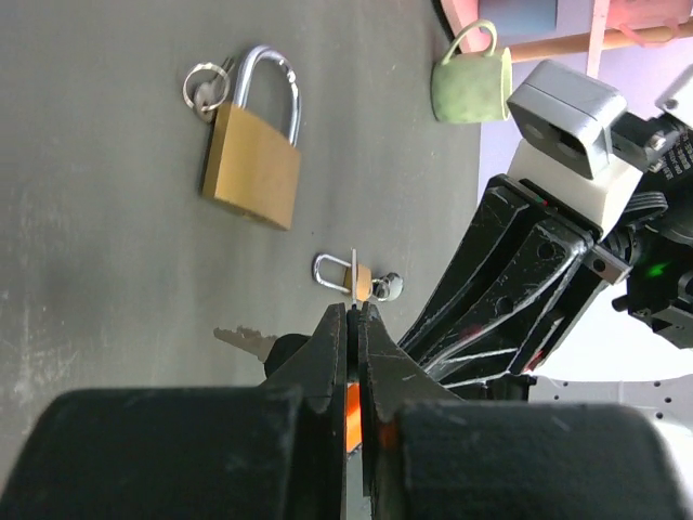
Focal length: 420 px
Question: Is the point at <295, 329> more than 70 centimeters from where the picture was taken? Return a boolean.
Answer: False

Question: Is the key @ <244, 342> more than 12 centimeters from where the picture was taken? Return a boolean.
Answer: True

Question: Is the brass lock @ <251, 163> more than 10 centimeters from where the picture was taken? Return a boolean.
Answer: True

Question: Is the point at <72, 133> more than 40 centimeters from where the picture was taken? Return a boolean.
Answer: False

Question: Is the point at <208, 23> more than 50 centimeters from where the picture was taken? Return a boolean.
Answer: False

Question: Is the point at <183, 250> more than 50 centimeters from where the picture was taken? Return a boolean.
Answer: False

